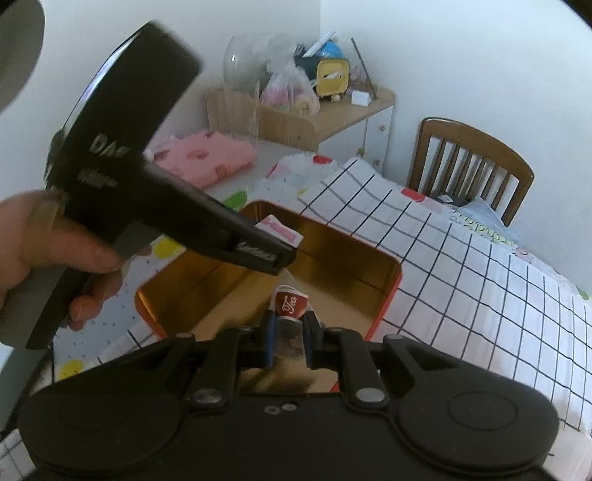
The image puts pixel (226, 299) at a depth of 30.0 cm.
The estimated depth of pixel (188, 313) from the camera is 27.4 cm.
From the viewpoint of this photo, pixel (364, 174) is 42.9 cm away.
Pixel (198, 105) is at a depth of 64.5 cm.
From the viewpoint of this photo, pixel (372, 319) is 26.8 cm away.
